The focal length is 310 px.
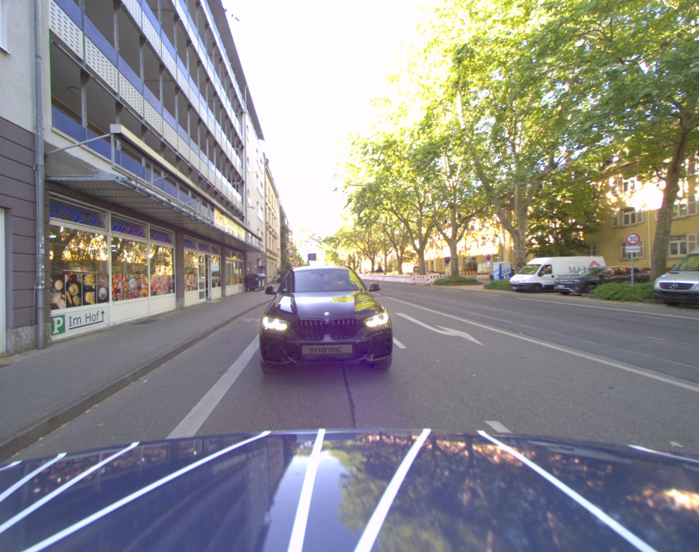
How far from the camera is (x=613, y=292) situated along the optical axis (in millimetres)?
16198

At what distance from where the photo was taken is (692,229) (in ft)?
82.3

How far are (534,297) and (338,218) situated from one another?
5911 centimetres

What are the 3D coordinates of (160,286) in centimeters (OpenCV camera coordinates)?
(-655, 35, 1009)

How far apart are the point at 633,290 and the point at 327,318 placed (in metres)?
17.3

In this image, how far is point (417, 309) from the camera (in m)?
13.3

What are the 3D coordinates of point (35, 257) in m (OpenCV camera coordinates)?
(-5.59, -0.32, 5.01)

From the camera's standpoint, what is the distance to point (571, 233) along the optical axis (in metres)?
33.3

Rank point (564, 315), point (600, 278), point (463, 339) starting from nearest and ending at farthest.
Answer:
point (463, 339)
point (564, 315)
point (600, 278)

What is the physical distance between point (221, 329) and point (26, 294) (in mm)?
4498

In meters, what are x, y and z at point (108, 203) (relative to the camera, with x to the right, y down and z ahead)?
(-5.56, -1.67, 6.62)

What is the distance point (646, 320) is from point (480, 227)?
44352mm

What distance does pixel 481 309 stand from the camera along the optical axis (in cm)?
1291

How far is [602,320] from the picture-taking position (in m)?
10.3

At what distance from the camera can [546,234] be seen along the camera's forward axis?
114ft

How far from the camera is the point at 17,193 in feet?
15.7

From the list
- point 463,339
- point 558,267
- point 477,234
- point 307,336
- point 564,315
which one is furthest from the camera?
point 477,234

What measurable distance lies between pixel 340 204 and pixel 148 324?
69784 mm

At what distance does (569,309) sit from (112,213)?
52.2 feet

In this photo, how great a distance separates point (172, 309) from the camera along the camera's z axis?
434 inches

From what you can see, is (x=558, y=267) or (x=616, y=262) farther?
(x=616, y=262)

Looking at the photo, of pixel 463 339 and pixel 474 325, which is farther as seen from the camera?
pixel 474 325

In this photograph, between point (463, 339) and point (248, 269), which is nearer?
point (463, 339)
